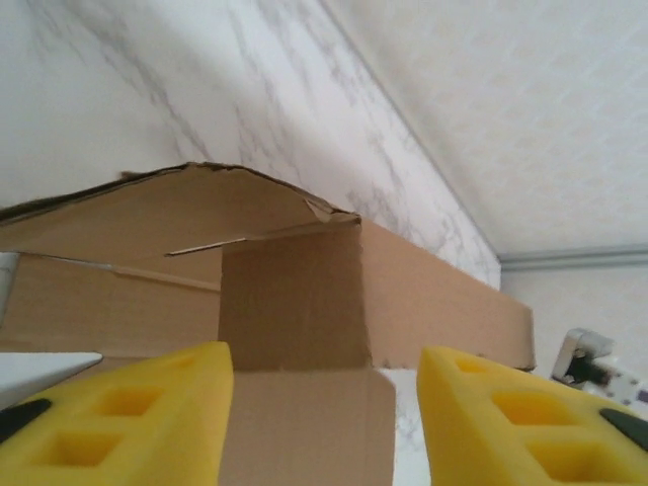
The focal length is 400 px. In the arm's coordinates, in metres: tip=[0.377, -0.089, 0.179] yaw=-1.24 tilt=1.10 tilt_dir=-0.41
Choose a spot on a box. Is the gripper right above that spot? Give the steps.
Box: at (143, 265)
Going straight down, the gripper lands at: (58, 339)
Error right in the picture ≈ 0.035 m
Error up in the picture ≈ 0.042 m
Picture right, in the arm's axes = (cos(yaw), sin(yaw)) = (cos(-1.24), sin(-1.24)) = (0.325, -0.946)
Picture up, in the arm's axes = (-sin(yaw), cos(yaw)) = (0.946, 0.325)
Move = error right * picture right + error up * picture up = 0.035 * (0.325, -0.946) + 0.042 * (0.946, 0.325) = (0.051, -0.019) m
Target = tip + move = (0.377, -0.089) + (0.051, -0.019) = (0.428, -0.108) m
Length of the move = sqrt(0.051^2 + (-0.019)^2) = 0.054 m
Lined up (within 0.02 m)? 0.054 >= 0.02, so no
